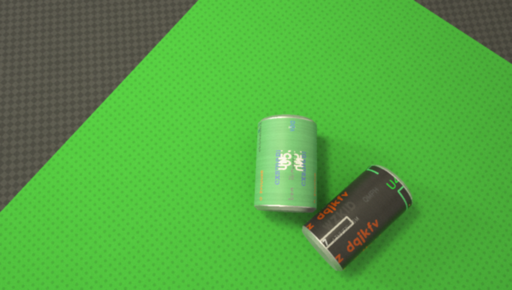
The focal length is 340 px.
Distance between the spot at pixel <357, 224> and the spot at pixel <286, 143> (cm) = 12
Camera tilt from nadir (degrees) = 13
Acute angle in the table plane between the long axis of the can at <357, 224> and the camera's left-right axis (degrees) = 40
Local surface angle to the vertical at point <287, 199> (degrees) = 89
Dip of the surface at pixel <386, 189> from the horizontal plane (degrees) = 9
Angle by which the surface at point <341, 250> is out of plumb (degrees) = 72
